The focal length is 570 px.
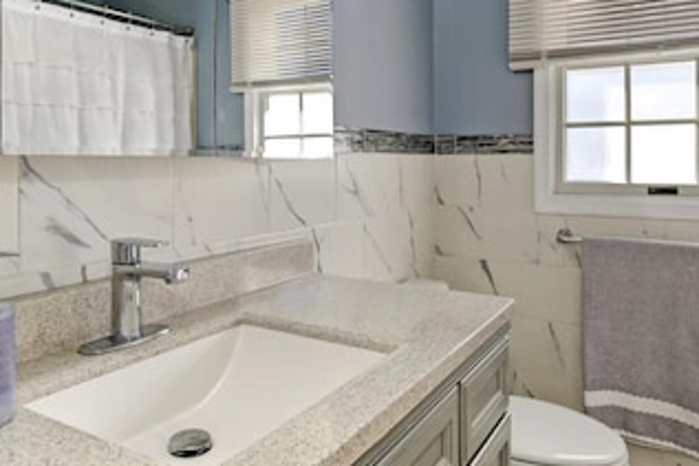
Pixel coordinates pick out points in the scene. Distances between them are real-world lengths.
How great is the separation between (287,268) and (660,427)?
4.45ft

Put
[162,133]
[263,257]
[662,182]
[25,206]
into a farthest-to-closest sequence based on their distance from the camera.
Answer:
[662,182], [263,257], [162,133], [25,206]

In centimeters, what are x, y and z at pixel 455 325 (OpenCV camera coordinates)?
(20, 17, 111)

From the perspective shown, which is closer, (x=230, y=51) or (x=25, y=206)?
(x=25, y=206)

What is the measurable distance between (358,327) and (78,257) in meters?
0.52

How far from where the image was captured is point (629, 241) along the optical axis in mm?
1904

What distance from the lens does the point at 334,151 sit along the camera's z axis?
64.5 inches

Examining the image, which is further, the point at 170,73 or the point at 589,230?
the point at 589,230

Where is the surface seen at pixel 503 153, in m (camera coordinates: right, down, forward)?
(0.59, -0.31, 2.13)

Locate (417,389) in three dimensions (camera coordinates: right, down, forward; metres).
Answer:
(0.10, 0.22, 0.86)

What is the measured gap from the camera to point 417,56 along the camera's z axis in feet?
6.93

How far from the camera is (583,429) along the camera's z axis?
1.69m

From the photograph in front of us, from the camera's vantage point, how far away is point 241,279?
53.3 inches

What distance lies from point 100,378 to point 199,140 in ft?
1.72

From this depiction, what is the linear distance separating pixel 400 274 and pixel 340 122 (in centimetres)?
66

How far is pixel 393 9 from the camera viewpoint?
1.93 meters

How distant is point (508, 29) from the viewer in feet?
6.78

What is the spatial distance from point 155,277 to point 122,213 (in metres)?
0.18

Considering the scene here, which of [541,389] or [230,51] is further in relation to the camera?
[541,389]

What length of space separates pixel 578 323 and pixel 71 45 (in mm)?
1806

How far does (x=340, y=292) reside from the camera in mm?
1396

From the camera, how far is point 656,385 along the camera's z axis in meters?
1.91

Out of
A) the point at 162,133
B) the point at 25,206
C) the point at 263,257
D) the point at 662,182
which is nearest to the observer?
the point at 25,206
